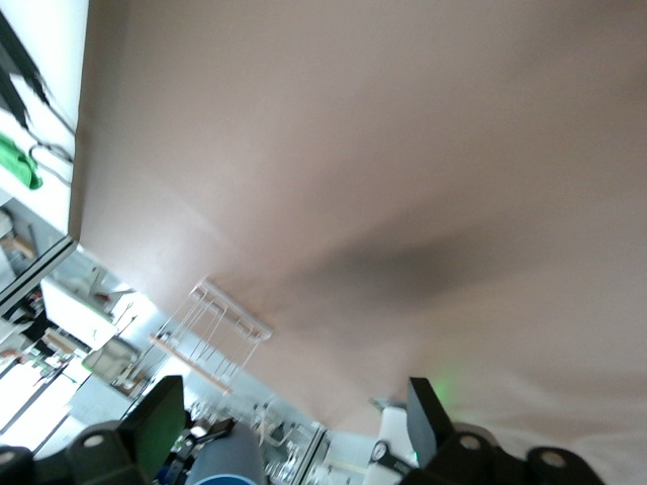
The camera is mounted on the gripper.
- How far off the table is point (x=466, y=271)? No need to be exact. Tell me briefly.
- Measured up from the table, point (x=466, y=271) is at 0 centimeters.
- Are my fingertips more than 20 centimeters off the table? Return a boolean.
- True
